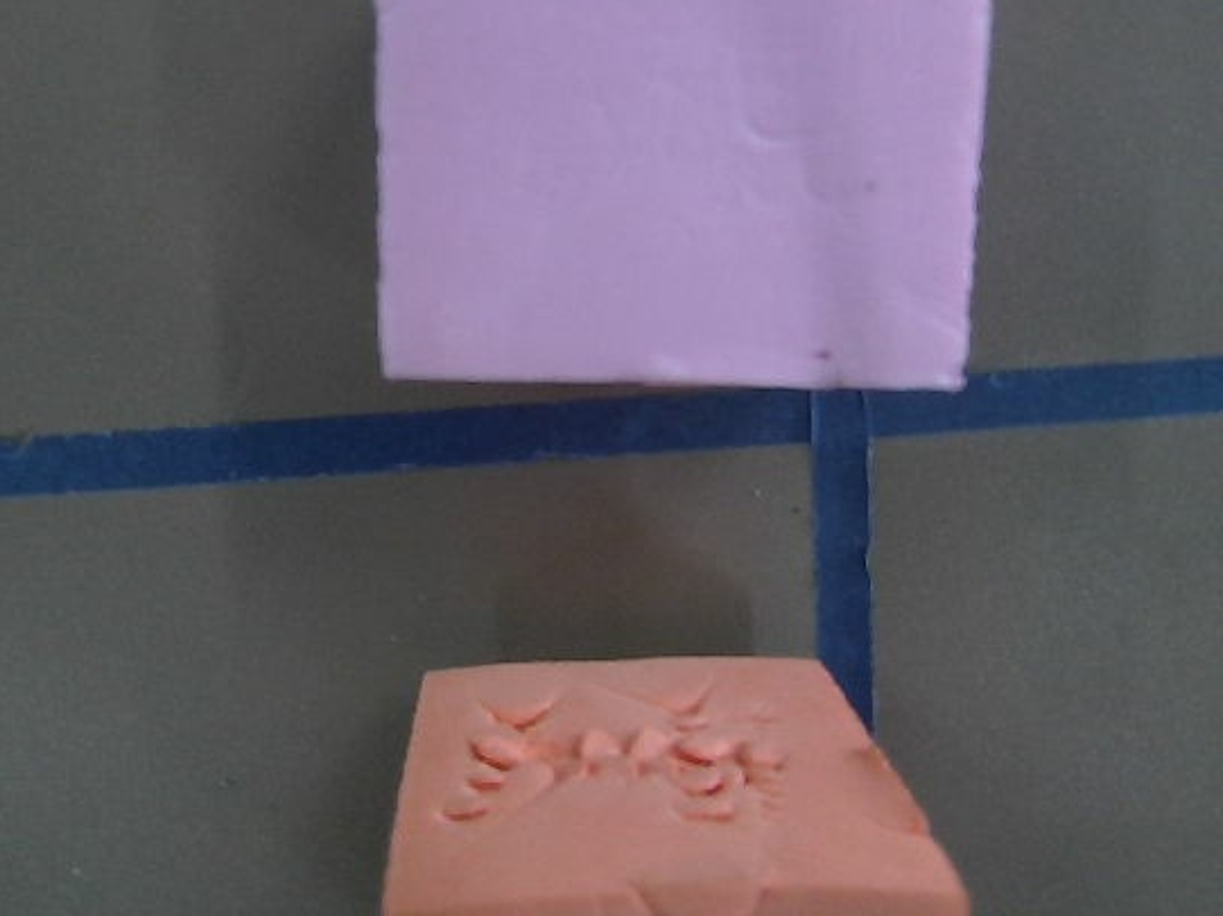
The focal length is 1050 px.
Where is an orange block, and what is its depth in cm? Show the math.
Location: (661, 794)
Edges: (401, 785), (905, 785)
Span in pixels = 905 - 401 = 504 px
Physical span: about 6.0 cm
Distance from the camera = focal length * physical span / span in pixels = 1050 * 6.0 / 504 = 12.5 cm
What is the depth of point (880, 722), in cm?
18.2
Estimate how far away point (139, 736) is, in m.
0.18
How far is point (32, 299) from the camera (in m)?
0.17
